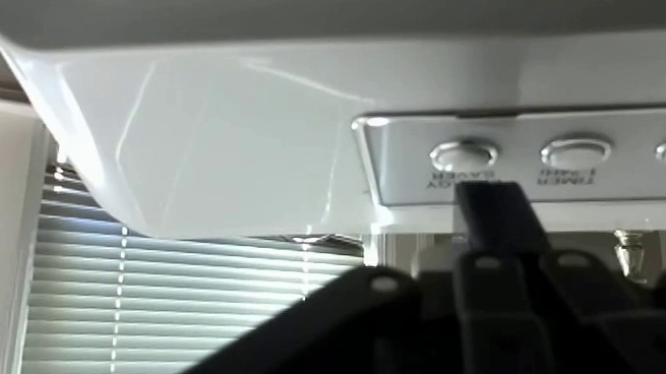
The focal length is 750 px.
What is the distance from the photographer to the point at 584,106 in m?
0.16

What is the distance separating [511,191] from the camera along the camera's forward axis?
0.521 feet

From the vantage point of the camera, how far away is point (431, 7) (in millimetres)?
140

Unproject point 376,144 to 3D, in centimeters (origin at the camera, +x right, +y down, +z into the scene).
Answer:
(1.0, -1.0, 17.6)

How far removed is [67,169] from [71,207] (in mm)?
60

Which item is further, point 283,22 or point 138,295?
point 138,295

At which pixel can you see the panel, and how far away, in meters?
[632,145], 0.169 meters

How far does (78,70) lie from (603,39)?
10.6cm

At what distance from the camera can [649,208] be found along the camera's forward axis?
19.9cm

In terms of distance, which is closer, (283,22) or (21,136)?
(283,22)

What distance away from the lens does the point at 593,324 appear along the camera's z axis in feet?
0.35

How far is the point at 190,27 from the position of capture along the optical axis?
0.15 m

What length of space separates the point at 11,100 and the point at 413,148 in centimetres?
103.5

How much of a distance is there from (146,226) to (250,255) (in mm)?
1043

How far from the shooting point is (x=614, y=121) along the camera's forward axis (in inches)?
6.34

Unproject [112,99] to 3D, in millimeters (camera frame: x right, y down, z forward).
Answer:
(-49, -20, 166)

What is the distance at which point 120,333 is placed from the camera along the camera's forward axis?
45.50 inches

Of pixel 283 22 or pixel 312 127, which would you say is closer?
pixel 283 22
